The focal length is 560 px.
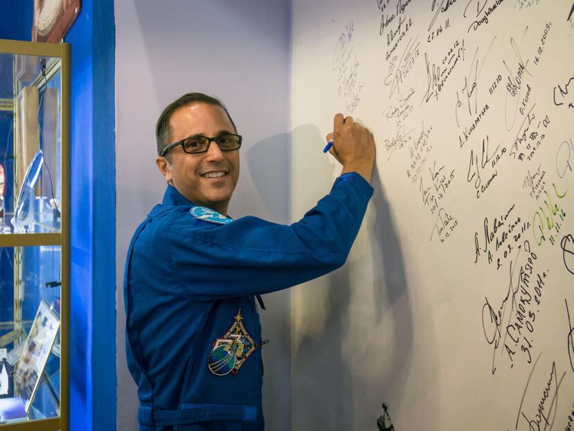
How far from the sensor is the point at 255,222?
1246mm

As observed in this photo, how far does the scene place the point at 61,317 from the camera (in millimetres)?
1813

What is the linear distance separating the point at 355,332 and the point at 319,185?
1.48 ft

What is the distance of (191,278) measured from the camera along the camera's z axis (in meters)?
1.24

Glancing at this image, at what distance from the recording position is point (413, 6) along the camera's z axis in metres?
1.30

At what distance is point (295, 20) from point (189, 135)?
65 cm

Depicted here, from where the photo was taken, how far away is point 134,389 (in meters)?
1.60

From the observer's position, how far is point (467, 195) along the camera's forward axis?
115 centimetres

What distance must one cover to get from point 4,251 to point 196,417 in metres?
1.01

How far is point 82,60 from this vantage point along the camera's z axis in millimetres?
1739

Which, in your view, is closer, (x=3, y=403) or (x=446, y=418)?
(x=446, y=418)

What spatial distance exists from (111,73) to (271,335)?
0.96 meters

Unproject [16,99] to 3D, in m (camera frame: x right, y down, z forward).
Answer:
(-0.89, -0.38, 1.83)

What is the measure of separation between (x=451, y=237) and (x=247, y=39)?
99cm

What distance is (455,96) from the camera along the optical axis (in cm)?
117

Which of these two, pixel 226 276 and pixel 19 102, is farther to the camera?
pixel 19 102

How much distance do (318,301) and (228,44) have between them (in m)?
0.86

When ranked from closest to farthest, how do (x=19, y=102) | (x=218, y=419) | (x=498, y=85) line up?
1. (x=498, y=85)
2. (x=218, y=419)
3. (x=19, y=102)

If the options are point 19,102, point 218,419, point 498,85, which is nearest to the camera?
point 498,85

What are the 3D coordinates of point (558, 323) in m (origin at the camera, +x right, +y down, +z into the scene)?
(0.47, 0.19, 0.96)

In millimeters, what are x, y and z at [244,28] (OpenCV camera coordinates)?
(-136, -602, 1798)

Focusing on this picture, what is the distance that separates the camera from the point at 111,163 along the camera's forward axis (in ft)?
5.25

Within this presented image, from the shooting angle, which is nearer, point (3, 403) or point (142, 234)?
point (142, 234)
